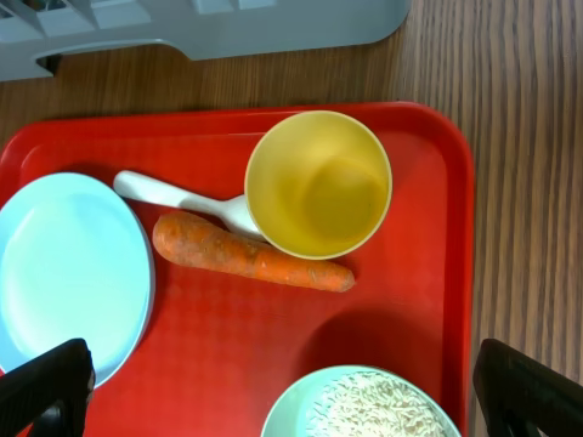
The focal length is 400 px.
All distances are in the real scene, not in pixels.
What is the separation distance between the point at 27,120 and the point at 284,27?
276 mm

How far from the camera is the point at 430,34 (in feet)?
0.901

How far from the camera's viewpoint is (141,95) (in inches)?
13.45

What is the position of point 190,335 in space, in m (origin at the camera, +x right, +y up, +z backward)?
(-0.079, -0.091, -0.305)

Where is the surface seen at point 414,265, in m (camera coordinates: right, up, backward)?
(0.082, -0.031, -0.261)

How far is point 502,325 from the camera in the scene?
9.67 inches

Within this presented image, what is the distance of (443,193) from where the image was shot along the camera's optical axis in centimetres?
26.0

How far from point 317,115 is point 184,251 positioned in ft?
0.440

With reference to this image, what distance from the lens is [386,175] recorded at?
19.4cm

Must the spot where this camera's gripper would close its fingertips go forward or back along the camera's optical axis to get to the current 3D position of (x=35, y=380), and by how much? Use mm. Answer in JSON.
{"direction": "back", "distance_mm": 22}

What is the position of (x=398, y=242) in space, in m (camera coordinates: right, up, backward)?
(0.072, -0.016, -0.266)

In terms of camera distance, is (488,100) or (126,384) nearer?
(488,100)

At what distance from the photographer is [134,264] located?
1.048 feet

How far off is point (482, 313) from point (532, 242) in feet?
0.178

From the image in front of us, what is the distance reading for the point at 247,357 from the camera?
0.290 meters

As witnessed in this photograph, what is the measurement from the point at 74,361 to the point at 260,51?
0.276 meters

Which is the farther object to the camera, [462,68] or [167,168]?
[167,168]

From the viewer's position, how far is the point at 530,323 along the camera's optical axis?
0.241 m

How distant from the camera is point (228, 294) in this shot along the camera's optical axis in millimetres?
298

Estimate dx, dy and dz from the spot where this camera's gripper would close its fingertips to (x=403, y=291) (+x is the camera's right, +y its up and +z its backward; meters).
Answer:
(0.077, -0.015, -0.167)

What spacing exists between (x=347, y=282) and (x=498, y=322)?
96mm

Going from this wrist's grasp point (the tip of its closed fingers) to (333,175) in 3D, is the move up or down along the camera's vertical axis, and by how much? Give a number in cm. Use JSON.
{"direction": "up", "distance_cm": 6.4}

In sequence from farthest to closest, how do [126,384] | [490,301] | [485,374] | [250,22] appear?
[126,384]
[250,22]
[490,301]
[485,374]

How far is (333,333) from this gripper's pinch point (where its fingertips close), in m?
0.187

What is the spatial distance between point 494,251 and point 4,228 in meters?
0.401

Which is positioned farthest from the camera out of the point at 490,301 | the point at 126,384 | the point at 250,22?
the point at 126,384

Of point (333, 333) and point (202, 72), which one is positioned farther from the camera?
point (202, 72)
